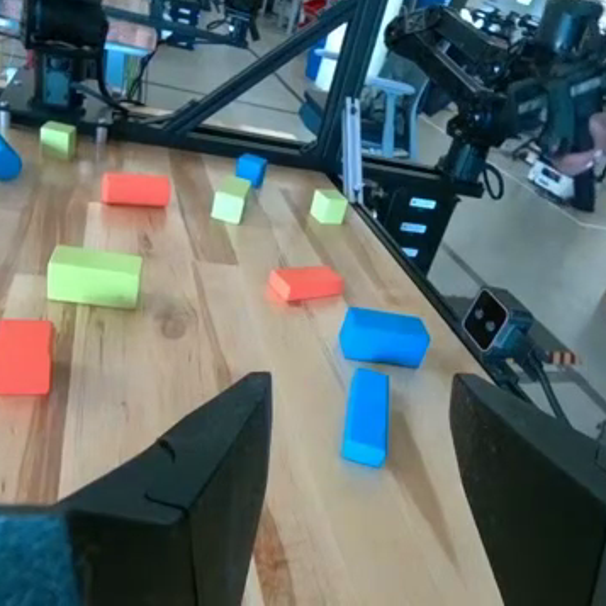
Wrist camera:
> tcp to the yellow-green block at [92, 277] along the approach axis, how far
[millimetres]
271 millimetres
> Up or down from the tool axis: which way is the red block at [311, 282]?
down
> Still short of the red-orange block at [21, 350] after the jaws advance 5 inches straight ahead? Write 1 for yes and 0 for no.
1
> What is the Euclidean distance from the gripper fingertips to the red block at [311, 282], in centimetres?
37.9 centimetres
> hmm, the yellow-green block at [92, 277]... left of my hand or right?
left
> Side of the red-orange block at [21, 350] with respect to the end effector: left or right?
left
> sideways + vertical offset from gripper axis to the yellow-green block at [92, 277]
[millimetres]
172 millimetres left, then 57 millimetres down
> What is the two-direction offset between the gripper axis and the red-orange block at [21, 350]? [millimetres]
175 millimetres left, then 70 millimetres down
